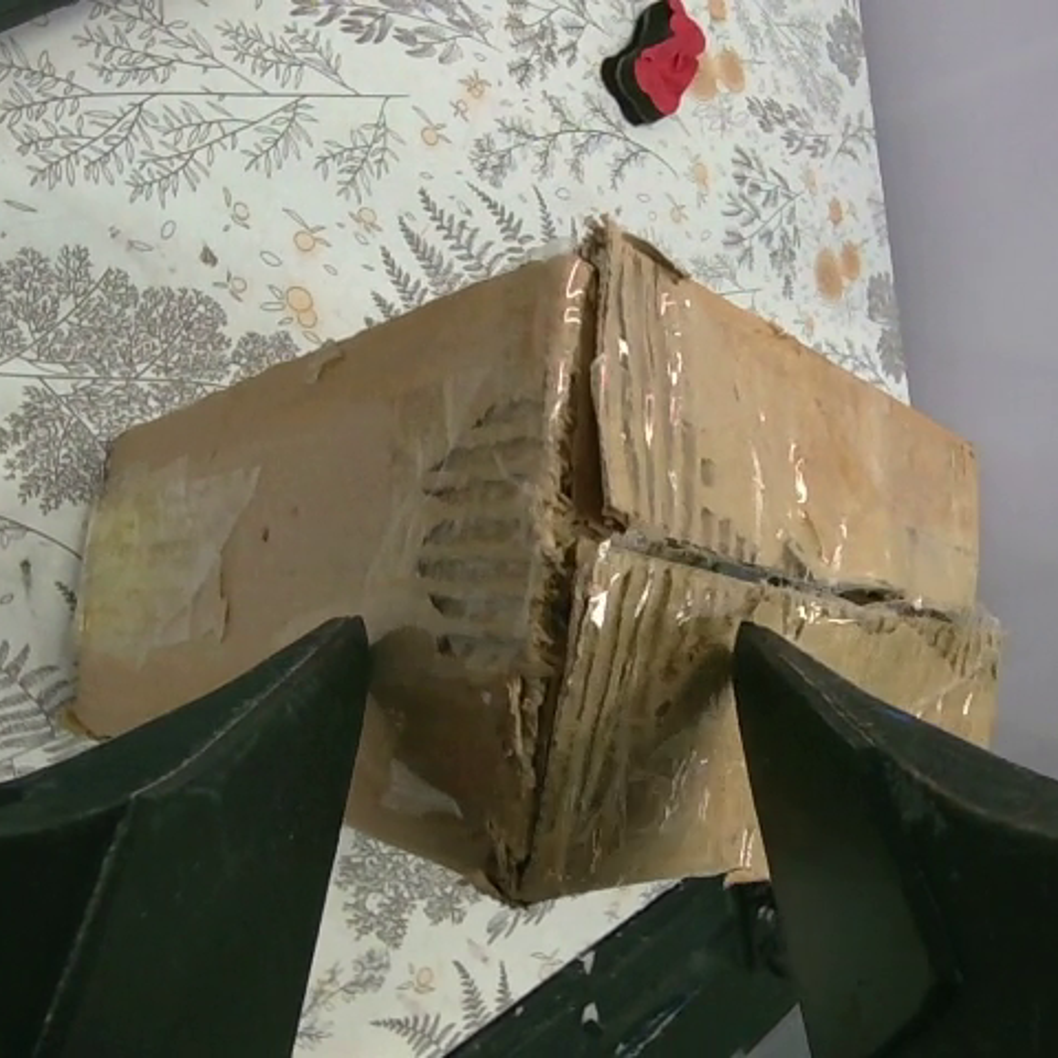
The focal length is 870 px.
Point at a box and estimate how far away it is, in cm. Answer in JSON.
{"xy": [571, 468], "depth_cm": 12.1}
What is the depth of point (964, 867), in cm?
6.4
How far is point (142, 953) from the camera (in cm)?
6.8
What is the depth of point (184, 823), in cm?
7.6
